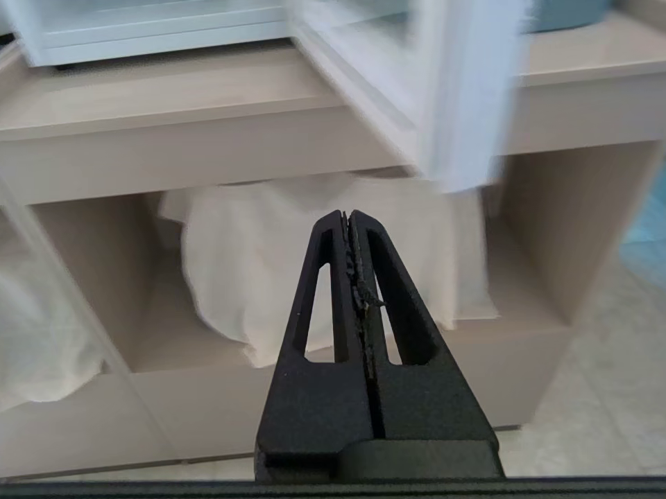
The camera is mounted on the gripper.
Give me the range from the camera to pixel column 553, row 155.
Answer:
It's 83.3 cm away.
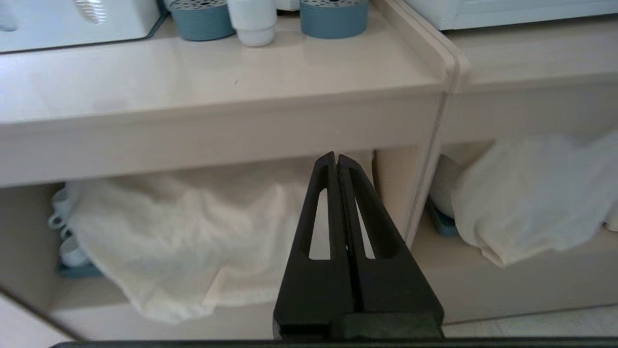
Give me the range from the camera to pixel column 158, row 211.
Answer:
It's 68.7 cm away.
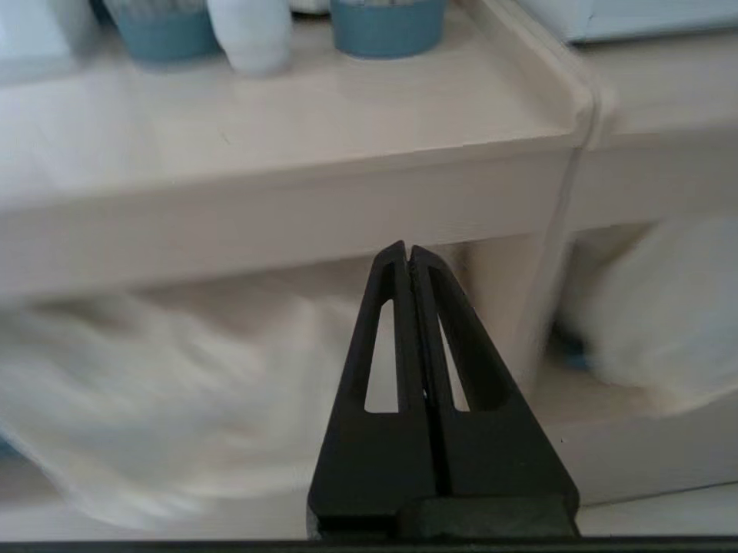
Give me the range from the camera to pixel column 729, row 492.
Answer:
It's 103.8 cm away.
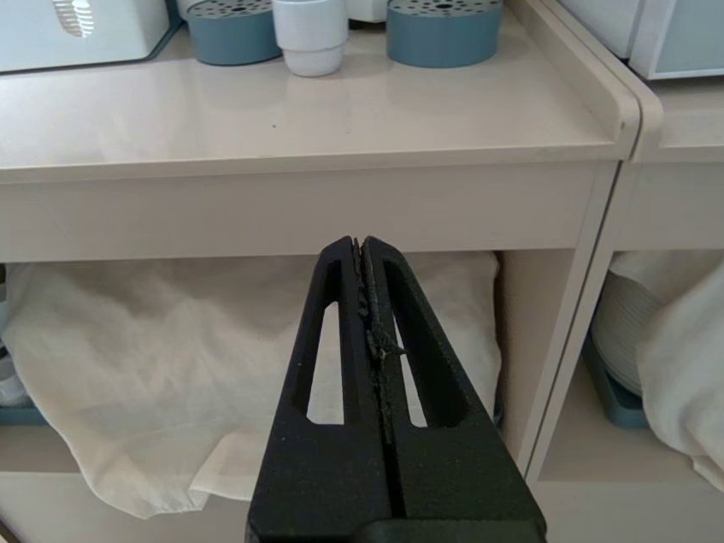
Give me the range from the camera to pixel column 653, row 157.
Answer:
It's 44.2 cm away.
